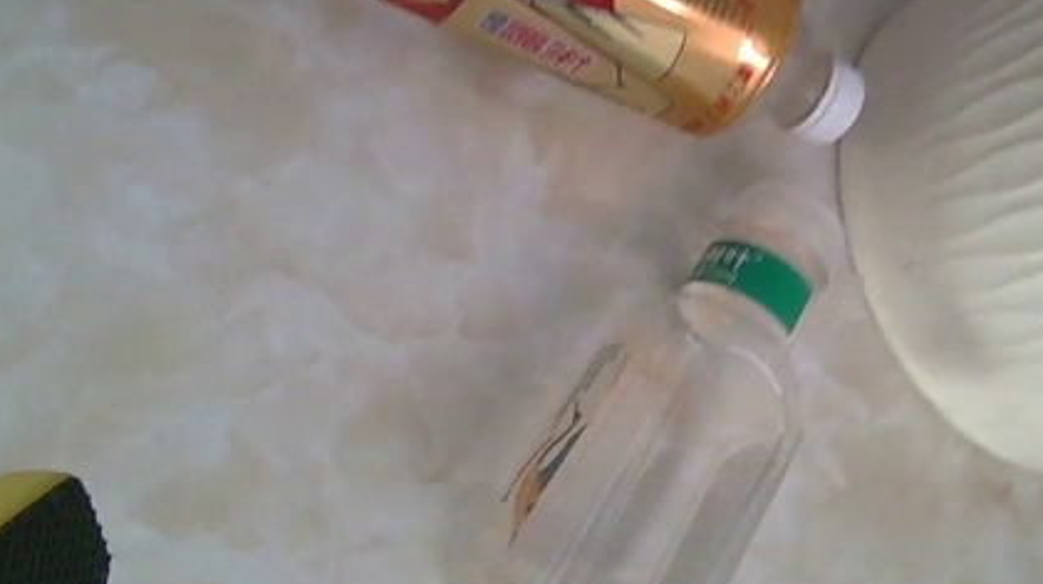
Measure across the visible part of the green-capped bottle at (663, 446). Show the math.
Actual size ≈ 7.0 cm
Endpoints: (568, 398), (771, 502)
Apparent size = √((771 - 568)² + (502 - 398)²) = 228 px
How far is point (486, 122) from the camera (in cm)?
32.6
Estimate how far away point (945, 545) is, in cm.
36.5
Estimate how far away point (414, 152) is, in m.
0.312
